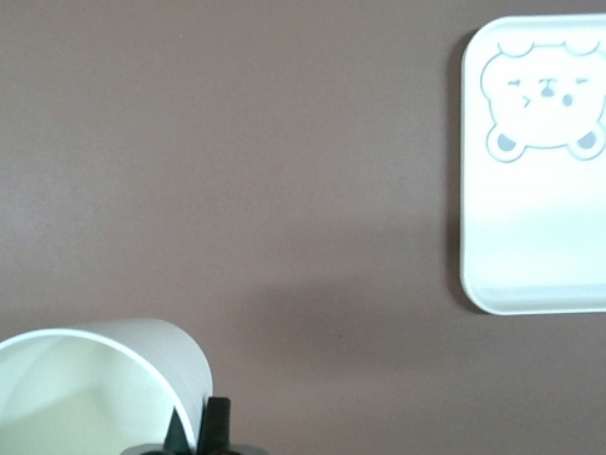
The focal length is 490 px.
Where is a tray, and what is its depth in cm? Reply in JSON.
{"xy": [540, 231], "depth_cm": 37.3}
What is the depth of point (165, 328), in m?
0.199
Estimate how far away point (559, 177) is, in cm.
37.0
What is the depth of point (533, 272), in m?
0.375
